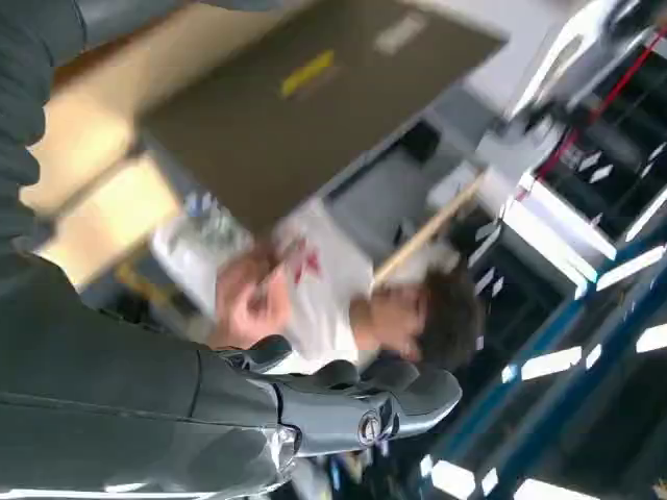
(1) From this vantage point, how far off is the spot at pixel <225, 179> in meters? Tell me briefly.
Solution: Roughly 0.441 m.
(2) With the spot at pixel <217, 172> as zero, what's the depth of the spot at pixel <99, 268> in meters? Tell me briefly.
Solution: It's 0.224 m deeper.
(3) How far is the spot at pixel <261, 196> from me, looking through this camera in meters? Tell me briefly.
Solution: I'd say 0.418 m.
